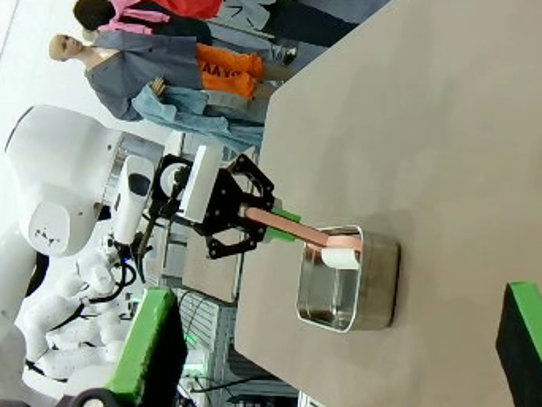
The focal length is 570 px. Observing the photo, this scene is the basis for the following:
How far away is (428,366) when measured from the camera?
564 mm

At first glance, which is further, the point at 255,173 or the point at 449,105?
the point at 255,173

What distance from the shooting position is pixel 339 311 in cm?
77.6

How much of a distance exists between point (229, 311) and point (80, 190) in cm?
163.1

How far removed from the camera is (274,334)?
1020mm

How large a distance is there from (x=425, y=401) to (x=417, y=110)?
1.124 ft

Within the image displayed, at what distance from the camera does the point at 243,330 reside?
1.200 meters

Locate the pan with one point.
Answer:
(349, 285)

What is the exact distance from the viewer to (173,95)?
11.310 feet

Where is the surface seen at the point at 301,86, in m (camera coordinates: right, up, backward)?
(0.060, 0.234, -1.132)

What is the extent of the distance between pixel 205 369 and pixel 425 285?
170.9 centimetres

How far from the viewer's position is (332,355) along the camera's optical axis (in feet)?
2.559

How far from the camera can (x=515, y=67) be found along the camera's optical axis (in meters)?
0.507

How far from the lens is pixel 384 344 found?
655mm

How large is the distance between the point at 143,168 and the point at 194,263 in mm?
2348

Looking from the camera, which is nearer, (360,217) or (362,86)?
(360,217)

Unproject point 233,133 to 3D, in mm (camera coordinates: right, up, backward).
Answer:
(-234, 427, -3545)

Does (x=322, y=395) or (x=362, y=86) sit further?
(x=362, y=86)
